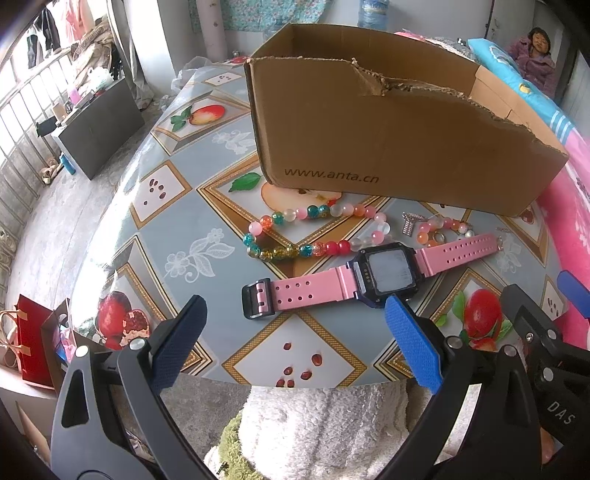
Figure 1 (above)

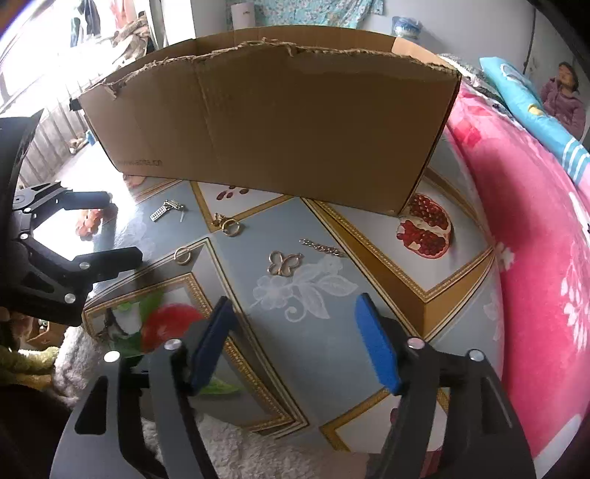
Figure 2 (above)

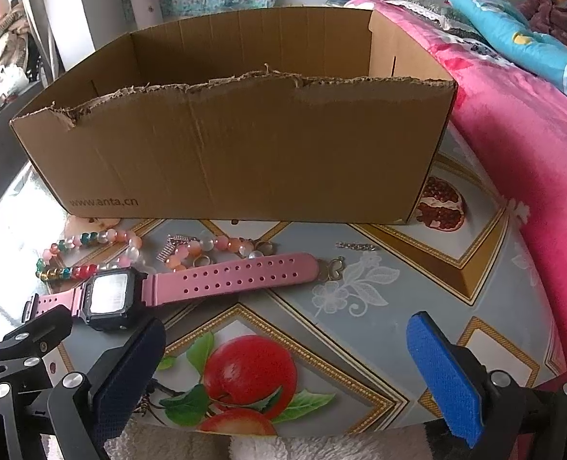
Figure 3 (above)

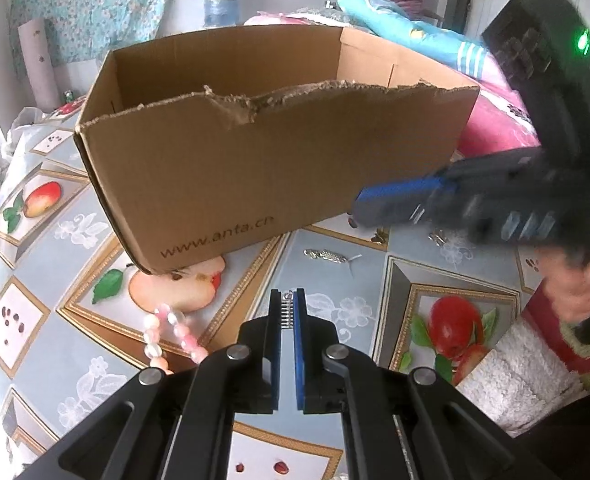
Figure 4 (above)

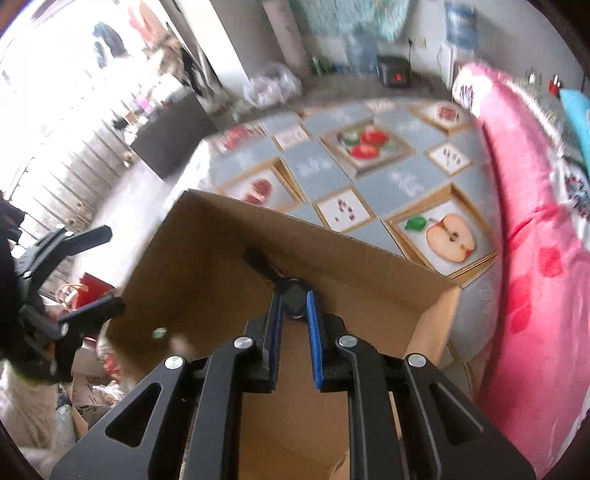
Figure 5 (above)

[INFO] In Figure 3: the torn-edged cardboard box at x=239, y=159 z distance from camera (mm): 173
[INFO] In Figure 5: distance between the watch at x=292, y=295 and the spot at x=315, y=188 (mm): 166
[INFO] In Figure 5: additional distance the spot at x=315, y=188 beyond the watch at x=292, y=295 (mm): 84
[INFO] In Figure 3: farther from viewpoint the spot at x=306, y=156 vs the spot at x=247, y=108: spot at x=306, y=156
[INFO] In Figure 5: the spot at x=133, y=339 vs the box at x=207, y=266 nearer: spot at x=133, y=339
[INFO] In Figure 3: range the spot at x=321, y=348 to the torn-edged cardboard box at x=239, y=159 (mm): 120
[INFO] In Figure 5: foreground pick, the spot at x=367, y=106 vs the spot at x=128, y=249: spot at x=367, y=106
